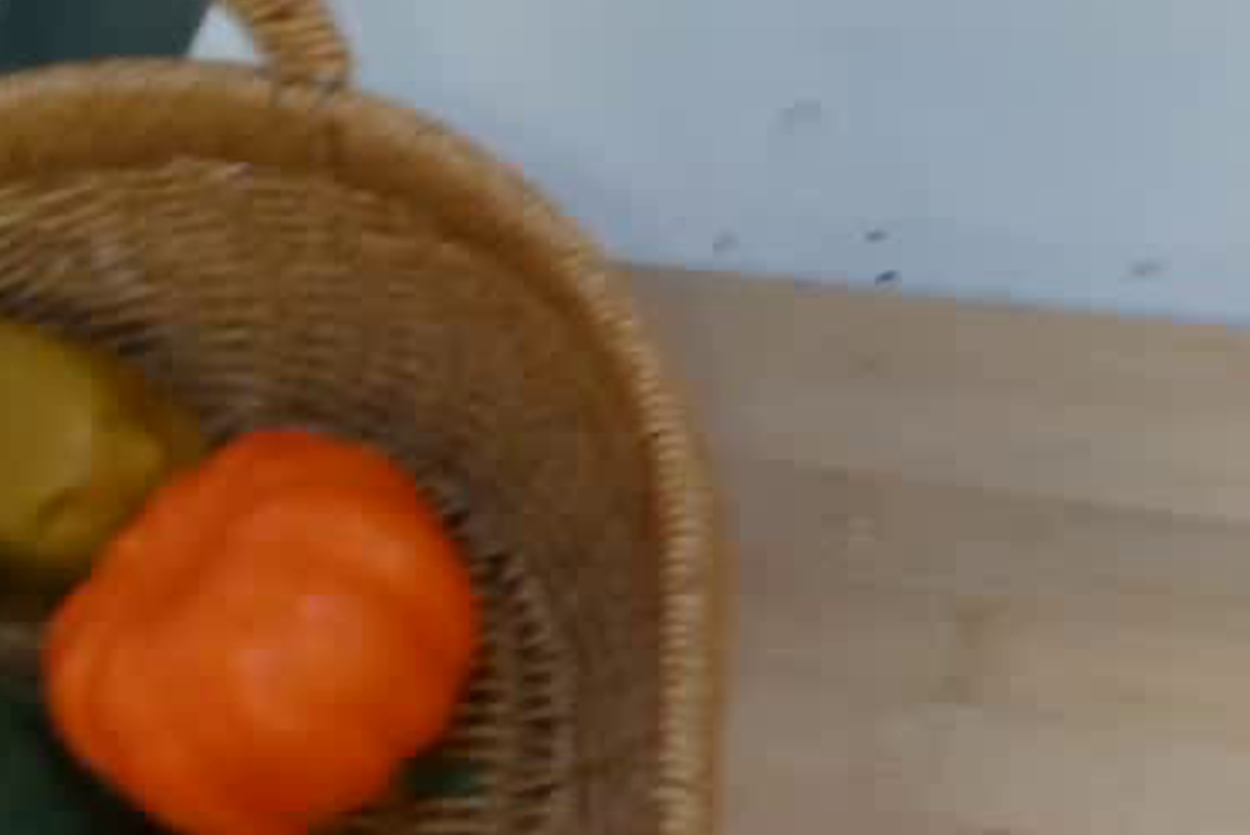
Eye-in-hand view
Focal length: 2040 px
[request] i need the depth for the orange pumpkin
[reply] roughly 35.9 cm
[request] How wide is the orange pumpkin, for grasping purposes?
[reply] roughly 7.7 cm
